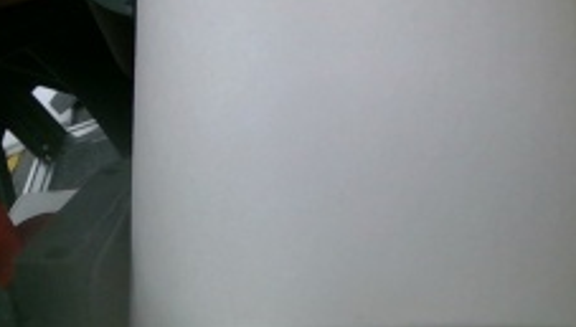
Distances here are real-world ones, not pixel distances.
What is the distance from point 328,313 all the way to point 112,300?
0.108ft

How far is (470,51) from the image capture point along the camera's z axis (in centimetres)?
6.4

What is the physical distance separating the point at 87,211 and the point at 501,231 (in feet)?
0.184

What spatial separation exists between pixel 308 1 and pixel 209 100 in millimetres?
17

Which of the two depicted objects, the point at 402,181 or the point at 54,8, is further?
the point at 54,8

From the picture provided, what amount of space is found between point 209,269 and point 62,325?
0.074 feet

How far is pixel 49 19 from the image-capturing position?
0.396m

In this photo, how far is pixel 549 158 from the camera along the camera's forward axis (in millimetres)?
63

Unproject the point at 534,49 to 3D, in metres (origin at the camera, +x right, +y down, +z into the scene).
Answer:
(0.031, -0.014, 0.067)

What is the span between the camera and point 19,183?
157.9 centimetres

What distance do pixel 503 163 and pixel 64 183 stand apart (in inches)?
62.01

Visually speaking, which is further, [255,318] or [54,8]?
[54,8]

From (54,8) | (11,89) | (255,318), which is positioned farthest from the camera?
(11,89)

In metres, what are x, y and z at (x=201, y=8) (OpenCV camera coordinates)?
(-0.011, -0.020, 0.070)

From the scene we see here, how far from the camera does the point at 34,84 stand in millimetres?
1540

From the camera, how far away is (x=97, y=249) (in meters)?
0.073

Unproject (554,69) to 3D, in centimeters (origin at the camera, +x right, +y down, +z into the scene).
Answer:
(3.3, -1.2, 6.8)

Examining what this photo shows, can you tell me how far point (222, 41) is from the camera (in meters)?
0.067

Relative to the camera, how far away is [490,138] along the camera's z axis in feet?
0.200

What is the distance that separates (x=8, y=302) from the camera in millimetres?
64

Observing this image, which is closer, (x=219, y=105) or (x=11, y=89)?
(x=219, y=105)

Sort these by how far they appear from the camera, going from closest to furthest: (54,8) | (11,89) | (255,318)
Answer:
(255,318) → (54,8) → (11,89)
